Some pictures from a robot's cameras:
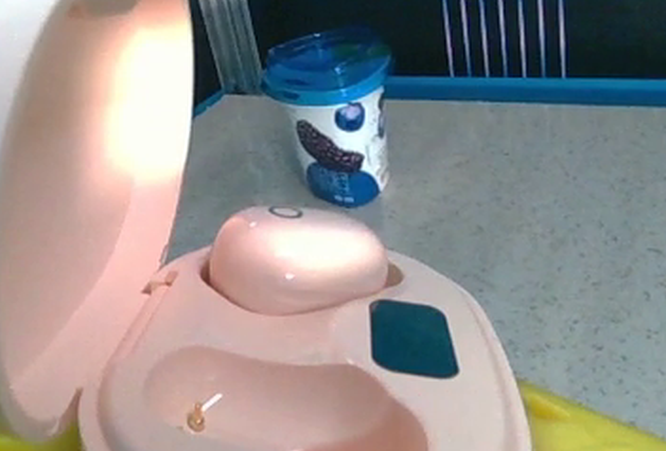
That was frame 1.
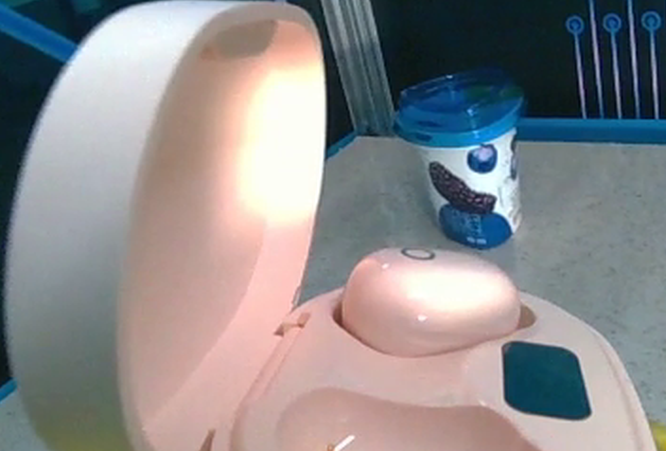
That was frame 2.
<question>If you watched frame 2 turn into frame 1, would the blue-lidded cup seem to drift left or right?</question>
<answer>Left</answer>
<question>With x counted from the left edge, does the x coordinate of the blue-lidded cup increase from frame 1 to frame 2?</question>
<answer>Yes</answer>
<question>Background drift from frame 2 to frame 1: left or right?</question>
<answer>Left</answer>
